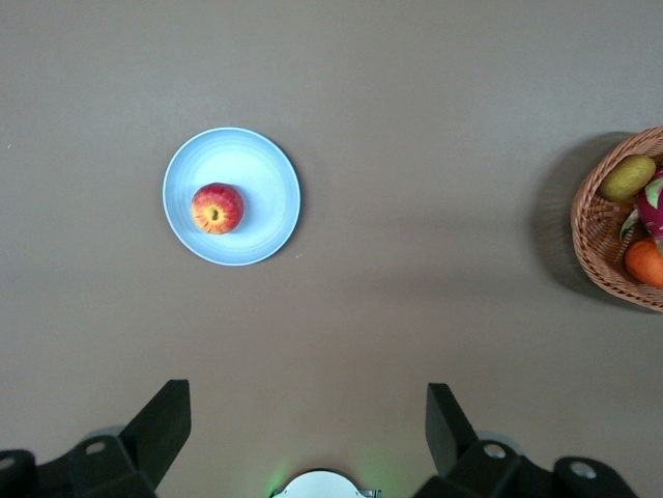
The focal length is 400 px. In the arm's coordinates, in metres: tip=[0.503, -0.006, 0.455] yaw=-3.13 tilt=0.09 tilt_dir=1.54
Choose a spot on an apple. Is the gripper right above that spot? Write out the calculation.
Apple: at (217, 208)
Spot straight below the gripper: (329, 239)
Error right in the picture ≈ -0.147 m
Error up in the picture ≈ 0.057 m
Picture right, in the arm's axes = (cos(yaw), sin(yaw)) = (cos(-3.13), sin(-3.13)) = (-1.000, -0.012)
Picture up, in the arm's axes = (-sin(yaw), cos(yaw)) = (0.012, -1.000)
Move = error right × picture right + error up × picture up = -0.147 × (-1.000, -0.012) + 0.057 × (0.012, -1.000) = (0.148, -0.055) m
Target = tip + move = (0.503, -0.006) + (0.148, -0.055) = (0.651, -0.061) m
Distance to move = √(0.148² + (-0.055)²) = 0.158 m
Lined up (within 0.02 m)? 0.158 ≥ 0.02, so no
